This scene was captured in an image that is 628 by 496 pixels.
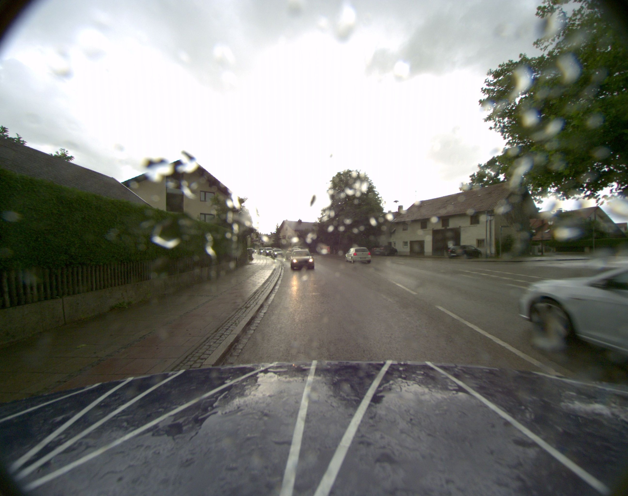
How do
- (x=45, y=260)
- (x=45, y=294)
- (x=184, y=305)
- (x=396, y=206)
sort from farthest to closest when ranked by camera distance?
(x=396, y=206), (x=184, y=305), (x=45, y=294), (x=45, y=260)

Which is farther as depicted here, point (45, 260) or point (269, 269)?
point (269, 269)

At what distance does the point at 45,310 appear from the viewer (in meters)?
3.80

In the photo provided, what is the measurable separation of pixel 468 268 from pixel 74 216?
57.6 ft

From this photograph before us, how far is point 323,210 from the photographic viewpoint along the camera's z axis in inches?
1621

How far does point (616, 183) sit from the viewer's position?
8363 millimetres

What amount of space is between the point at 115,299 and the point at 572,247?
178 ft

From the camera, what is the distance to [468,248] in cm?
2295

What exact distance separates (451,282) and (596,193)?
8.80 metres

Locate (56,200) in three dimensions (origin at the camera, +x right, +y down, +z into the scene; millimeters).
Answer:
(-4695, -908, 4005)

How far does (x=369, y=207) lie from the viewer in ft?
114

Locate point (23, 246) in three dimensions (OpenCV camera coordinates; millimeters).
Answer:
(-4568, -54, 3454)

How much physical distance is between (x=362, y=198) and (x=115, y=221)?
108 ft

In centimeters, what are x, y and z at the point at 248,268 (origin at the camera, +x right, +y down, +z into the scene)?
(-491, 134, 1614)

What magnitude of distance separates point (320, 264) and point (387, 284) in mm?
12072

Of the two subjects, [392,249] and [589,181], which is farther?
[392,249]

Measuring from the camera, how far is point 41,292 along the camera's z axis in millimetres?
3769

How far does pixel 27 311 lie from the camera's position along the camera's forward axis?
354 centimetres

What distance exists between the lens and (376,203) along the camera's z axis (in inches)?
1487

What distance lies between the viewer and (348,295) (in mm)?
7588

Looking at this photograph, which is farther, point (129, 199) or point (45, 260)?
point (129, 199)

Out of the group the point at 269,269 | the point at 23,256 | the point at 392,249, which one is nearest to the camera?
the point at 23,256

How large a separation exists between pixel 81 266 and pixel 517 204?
3732 cm
